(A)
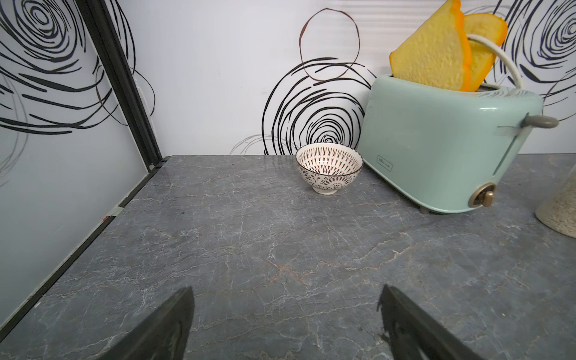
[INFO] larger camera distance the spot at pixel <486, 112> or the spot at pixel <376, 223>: the spot at pixel <376, 223>
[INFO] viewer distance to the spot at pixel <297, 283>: 23.5 centimeters
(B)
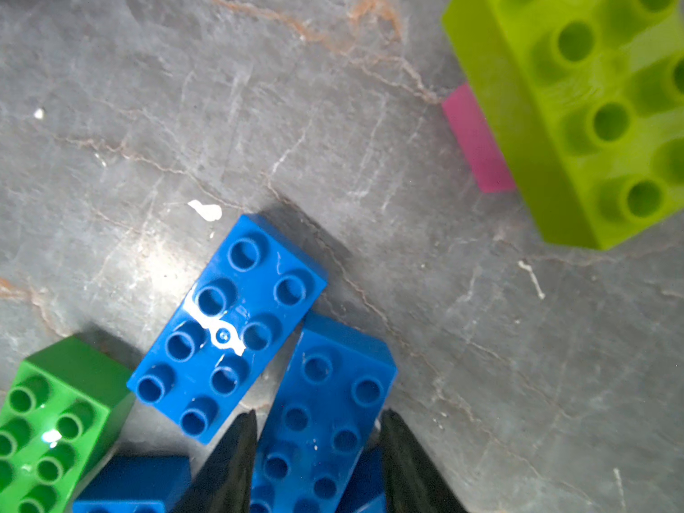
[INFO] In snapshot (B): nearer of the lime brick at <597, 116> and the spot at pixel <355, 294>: the lime brick at <597, 116>
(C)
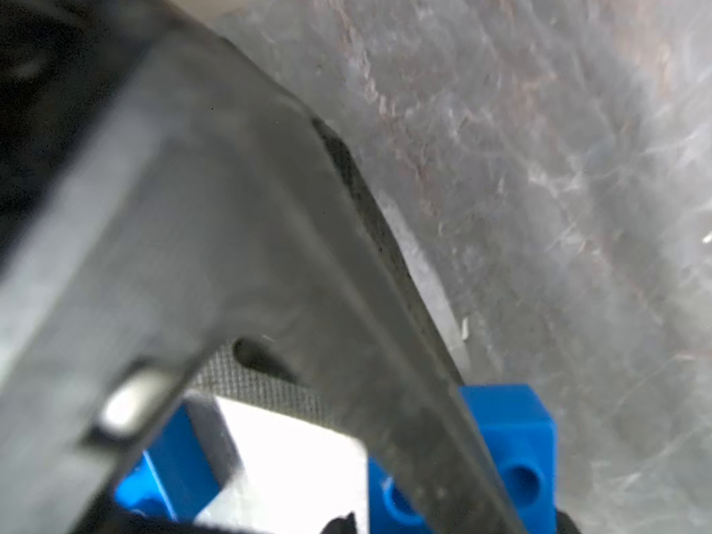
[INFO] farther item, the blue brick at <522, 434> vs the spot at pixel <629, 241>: the spot at pixel <629, 241>
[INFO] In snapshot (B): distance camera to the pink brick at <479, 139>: 9.5 centimeters
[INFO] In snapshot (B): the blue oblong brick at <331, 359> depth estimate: 9.0 centimeters
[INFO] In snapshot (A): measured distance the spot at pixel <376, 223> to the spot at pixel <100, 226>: 46.1 centimeters
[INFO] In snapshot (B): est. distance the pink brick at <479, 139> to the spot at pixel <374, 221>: 3.9 centimeters
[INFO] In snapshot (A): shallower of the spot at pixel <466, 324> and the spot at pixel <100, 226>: the spot at pixel <466, 324>
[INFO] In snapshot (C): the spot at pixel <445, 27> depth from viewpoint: 12.5 centimeters
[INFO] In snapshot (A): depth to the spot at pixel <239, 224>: 30.9 centimeters
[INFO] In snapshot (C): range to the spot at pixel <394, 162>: 13.2 centimeters
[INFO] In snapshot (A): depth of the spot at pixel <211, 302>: 21.8 centimeters
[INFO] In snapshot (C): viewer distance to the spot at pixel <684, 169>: 10.8 centimeters
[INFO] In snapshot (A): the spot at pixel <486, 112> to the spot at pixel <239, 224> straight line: 34.2 centimeters
